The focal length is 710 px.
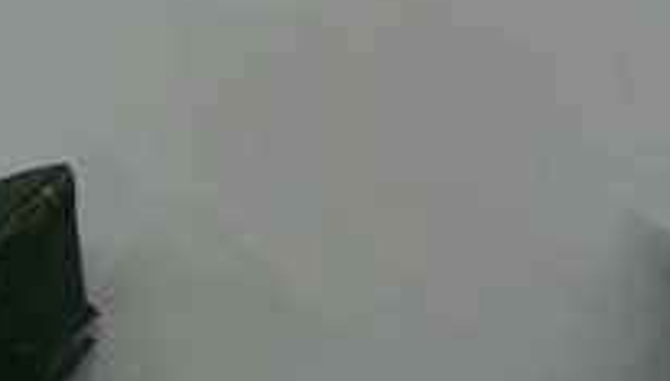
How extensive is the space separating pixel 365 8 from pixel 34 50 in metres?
0.057

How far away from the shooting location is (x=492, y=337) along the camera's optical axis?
98mm

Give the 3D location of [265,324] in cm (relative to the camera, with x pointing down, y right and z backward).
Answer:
(1.8, -1.0, -9.9)

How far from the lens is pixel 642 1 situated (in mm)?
122

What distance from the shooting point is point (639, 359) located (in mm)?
97

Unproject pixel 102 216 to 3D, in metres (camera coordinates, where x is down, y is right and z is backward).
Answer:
(0.004, -0.035, -0.106)

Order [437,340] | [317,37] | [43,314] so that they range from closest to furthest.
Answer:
[43,314] < [437,340] < [317,37]

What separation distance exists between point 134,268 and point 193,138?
22 millimetres

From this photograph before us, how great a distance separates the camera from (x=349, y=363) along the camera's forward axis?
0.097m

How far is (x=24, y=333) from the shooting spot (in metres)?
0.074

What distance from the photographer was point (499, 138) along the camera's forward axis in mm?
111

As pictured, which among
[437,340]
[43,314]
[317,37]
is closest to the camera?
[43,314]

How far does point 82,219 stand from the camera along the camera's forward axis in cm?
10.6

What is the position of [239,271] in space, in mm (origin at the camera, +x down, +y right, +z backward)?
(12, -14, -102)

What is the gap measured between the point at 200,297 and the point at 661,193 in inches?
2.77

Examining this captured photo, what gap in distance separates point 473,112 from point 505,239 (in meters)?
0.022

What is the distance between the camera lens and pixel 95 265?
0.103m

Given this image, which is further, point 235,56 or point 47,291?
point 235,56

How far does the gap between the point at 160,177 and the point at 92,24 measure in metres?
0.033

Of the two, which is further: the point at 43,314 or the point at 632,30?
the point at 632,30

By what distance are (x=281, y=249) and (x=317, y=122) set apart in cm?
2.2

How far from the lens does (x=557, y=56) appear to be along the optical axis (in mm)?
117
